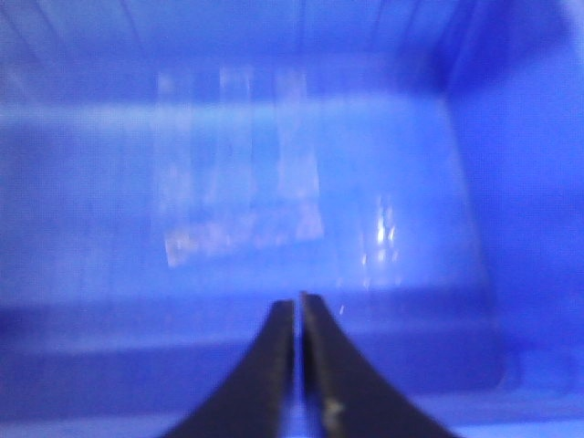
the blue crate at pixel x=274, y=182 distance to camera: 0.361 m
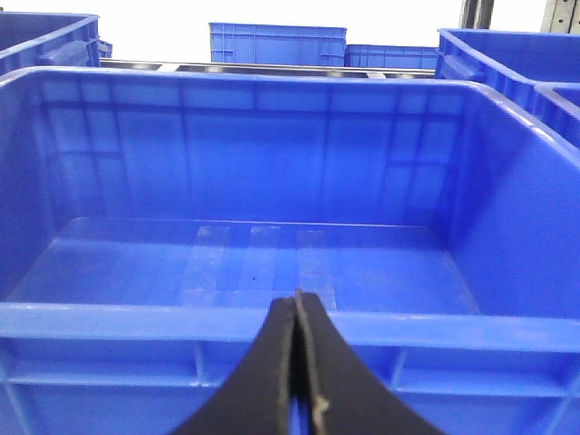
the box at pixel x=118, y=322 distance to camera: 0.168 m
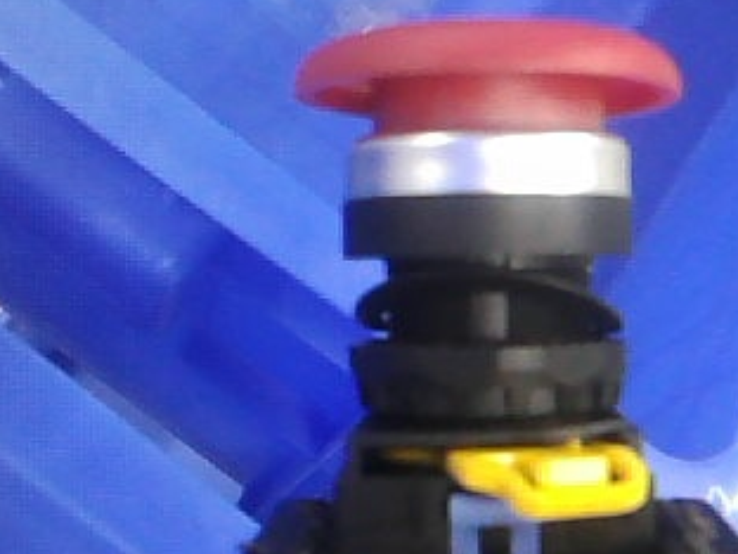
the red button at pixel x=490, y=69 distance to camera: 0.107 m
